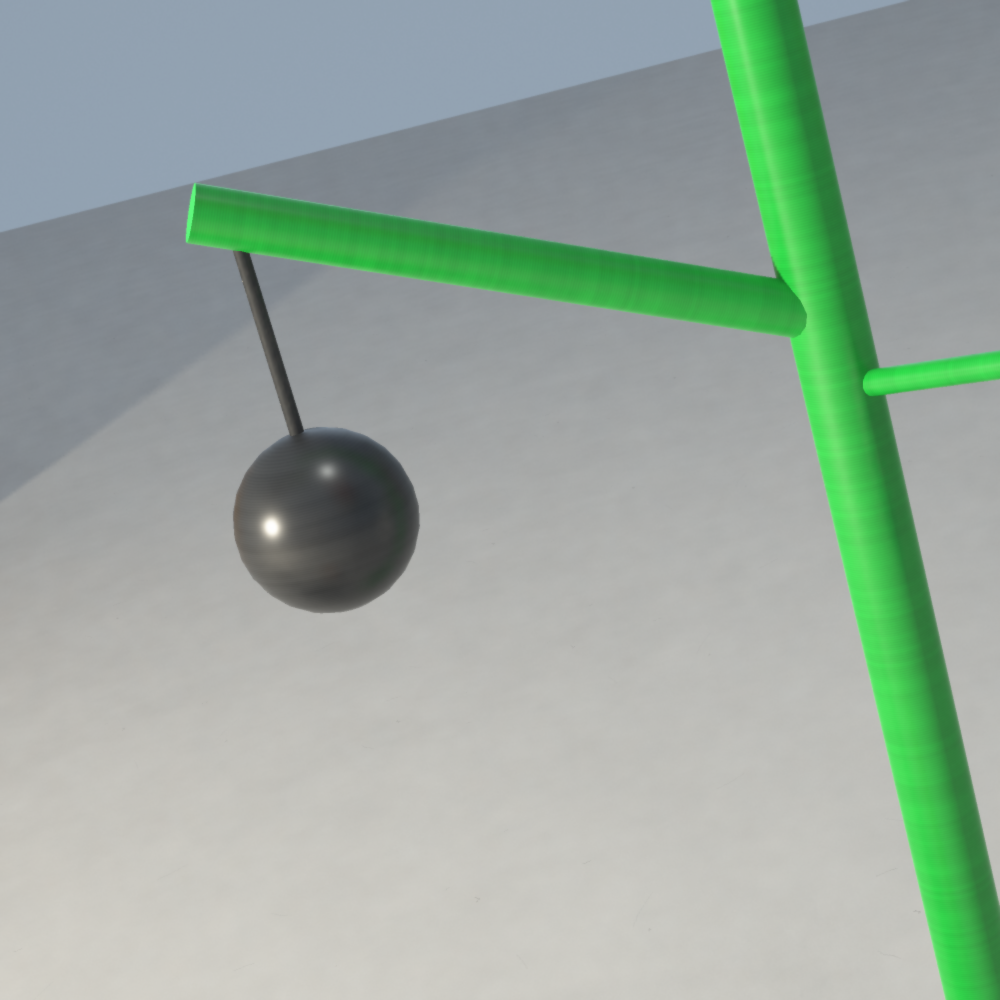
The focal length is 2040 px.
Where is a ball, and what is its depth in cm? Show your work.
Location: (326, 520)
Edges: (233, 520), (419, 520)
Span in the image = 419 - 233 = 186 px
Actual span ≈ 4.2 cm
Depth = focal length * actual span / span in the image = 2040 * 4.2 / 186 = 46.1 cm
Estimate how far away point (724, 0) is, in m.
0.460
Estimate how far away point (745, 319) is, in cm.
47.7
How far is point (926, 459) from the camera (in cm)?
143.1
